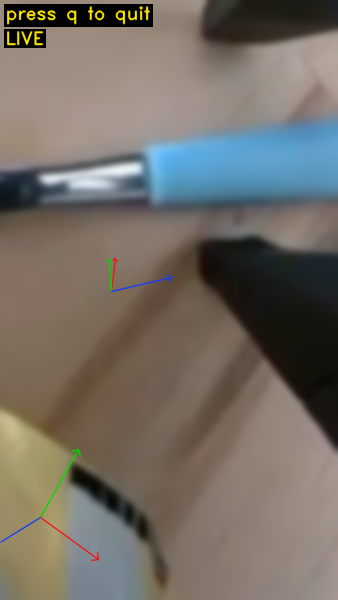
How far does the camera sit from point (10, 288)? 0.078 m
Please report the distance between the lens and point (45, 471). 0.074 m
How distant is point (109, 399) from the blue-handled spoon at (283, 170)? 0.035 m
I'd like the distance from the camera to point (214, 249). 0.095 m
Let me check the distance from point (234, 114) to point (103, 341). 0.034 m
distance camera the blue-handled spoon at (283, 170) 0.094 m
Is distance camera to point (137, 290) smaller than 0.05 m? no
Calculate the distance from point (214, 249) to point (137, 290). 0.013 m
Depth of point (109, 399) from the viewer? 0.085 m
